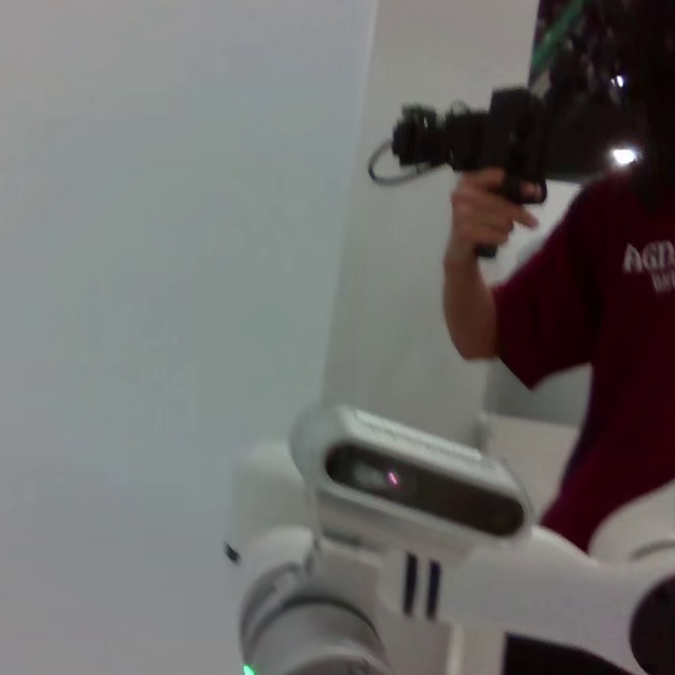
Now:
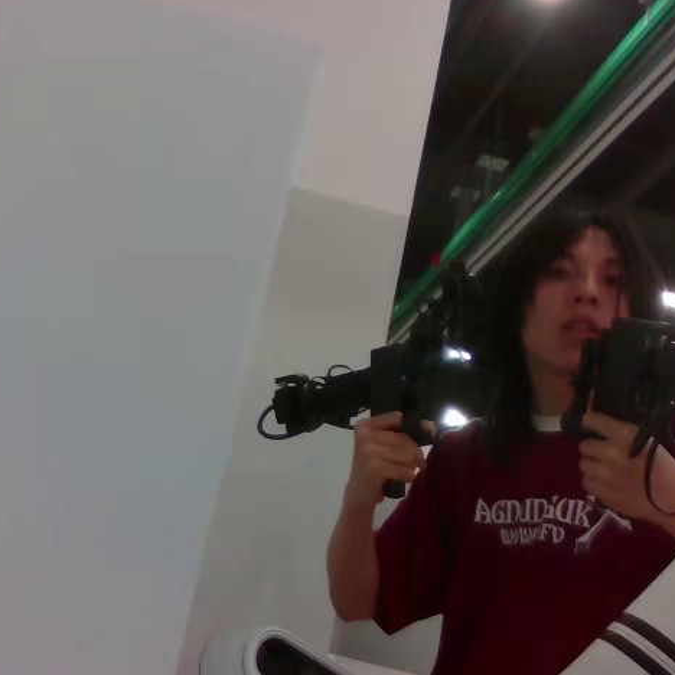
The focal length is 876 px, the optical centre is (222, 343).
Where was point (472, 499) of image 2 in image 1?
[621, 244]
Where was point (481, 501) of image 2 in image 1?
[630, 246]
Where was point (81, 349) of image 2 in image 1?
[184, 141]
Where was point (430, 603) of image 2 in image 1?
[576, 355]
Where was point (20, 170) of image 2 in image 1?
out of view
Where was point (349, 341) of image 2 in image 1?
[488, 85]
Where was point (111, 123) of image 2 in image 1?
out of view
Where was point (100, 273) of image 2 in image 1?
[193, 55]
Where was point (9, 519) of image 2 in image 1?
[138, 316]
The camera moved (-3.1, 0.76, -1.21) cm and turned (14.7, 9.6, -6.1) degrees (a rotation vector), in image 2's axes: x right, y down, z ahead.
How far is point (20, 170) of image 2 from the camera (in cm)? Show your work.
Same point in image 1: out of view, so can't triangulate
Depth ≈ 88.3 cm
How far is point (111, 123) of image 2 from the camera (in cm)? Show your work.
Same point in image 1: out of view, so can't triangulate
Depth ≈ 91.7 cm
